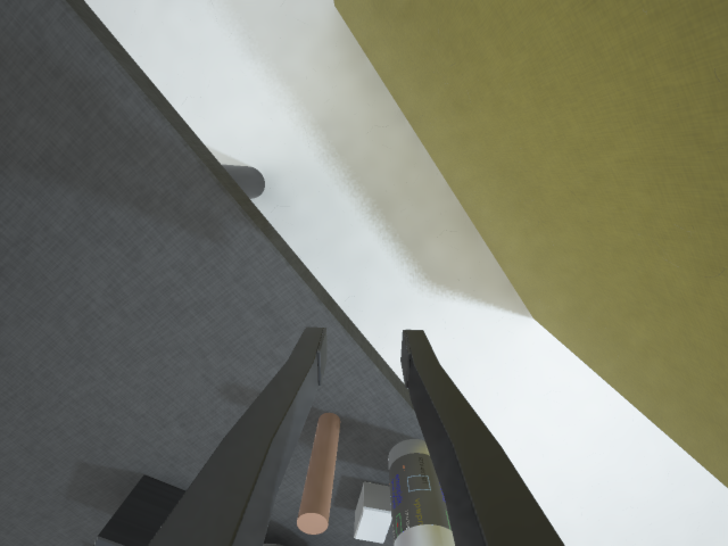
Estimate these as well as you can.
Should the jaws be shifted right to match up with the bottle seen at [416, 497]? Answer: yes
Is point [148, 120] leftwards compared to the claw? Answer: yes
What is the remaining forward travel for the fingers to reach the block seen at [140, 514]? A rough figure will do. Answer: About 5 cm, forward only.
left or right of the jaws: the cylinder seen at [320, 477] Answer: Looks like left.
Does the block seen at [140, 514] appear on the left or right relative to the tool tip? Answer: From what I can see, left.
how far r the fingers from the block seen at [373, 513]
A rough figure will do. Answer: Around 22 cm to the block seen at [373, 513].
